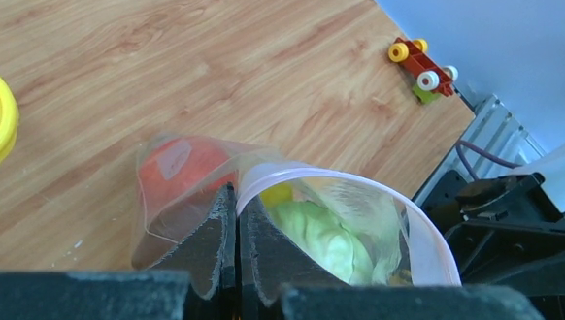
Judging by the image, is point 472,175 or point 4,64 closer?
point 4,64

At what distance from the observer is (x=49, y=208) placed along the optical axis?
1.190 feet

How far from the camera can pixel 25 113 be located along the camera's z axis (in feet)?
1.245

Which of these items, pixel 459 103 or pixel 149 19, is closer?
pixel 149 19

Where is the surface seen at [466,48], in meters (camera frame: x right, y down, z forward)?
(0.308, -0.190, 0.732)

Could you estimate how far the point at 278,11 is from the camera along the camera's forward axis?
58.7cm

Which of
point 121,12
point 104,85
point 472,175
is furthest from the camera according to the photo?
point 472,175

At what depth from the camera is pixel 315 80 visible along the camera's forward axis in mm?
572

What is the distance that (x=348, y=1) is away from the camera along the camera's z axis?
668 mm

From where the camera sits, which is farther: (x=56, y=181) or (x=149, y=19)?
(x=149, y=19)

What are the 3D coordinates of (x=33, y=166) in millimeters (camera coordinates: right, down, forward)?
(-231, 6, 368)

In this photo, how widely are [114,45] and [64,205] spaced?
0.620ft

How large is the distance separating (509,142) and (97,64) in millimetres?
643

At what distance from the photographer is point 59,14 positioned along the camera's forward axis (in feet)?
1.417

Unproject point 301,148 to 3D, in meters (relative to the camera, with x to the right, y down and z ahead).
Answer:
(0.022, -0.014, 0.519)

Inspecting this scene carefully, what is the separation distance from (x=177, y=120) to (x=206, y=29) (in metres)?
0.139

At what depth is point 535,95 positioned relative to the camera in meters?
0.713

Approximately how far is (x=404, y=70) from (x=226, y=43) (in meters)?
0.294

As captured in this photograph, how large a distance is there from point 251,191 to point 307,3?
54.8 centimetres

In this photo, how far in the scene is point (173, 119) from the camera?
1.483 ft

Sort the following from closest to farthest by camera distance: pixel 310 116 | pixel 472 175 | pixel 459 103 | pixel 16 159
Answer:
pixel 16 159, pixel 310 116, pixel 472 175, pixel 459 103

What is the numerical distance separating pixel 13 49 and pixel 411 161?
506mm

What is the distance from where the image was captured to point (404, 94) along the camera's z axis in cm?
64.5
